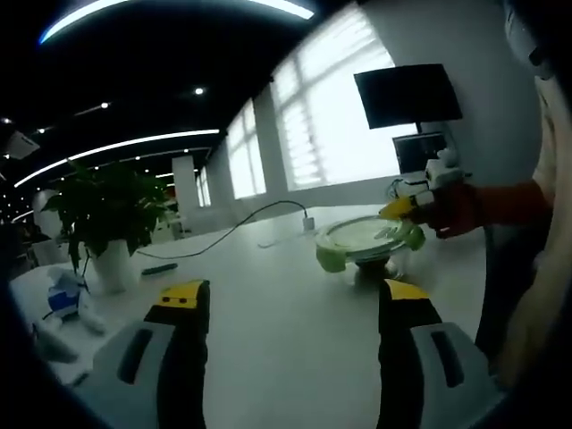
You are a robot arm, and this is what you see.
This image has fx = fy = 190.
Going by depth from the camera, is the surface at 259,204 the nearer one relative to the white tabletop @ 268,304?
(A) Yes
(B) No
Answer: B
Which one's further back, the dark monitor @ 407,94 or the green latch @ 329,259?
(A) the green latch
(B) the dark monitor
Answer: B
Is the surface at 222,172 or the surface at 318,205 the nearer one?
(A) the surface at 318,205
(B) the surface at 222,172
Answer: A
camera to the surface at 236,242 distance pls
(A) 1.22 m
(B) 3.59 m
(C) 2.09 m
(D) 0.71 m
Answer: D
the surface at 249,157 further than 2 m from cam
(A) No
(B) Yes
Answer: B
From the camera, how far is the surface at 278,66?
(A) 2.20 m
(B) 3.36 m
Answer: A
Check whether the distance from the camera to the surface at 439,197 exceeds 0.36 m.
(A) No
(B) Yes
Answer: A
